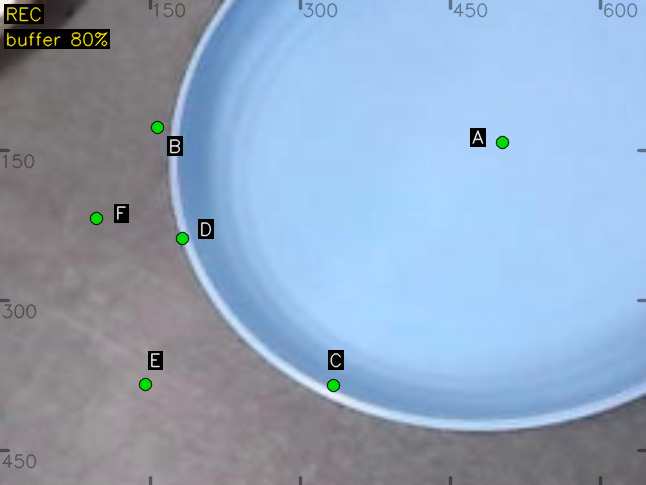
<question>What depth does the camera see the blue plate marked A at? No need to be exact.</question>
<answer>36 centimetres</answer>
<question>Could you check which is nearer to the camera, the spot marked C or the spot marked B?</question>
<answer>The spot marked C</answer>
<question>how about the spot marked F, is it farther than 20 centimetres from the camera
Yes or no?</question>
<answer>Yes</answer>
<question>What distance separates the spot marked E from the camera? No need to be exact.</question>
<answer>35 centimetres</answer>
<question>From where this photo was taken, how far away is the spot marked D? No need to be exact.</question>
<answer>37 centimetres</answer>
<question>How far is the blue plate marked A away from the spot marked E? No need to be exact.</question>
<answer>15 centimetres</answer>
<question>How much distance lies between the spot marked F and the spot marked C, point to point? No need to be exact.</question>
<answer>12 centimetres</answer>
